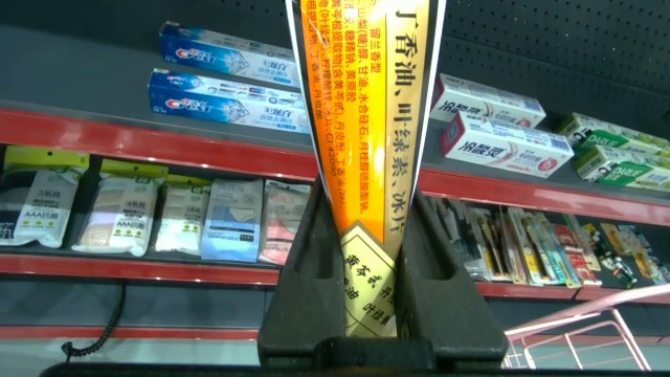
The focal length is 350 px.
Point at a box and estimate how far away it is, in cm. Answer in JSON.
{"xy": [487, 141], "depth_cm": 48.8}
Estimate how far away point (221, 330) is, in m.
1.05
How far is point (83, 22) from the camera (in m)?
0.47
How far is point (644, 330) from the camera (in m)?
1.38
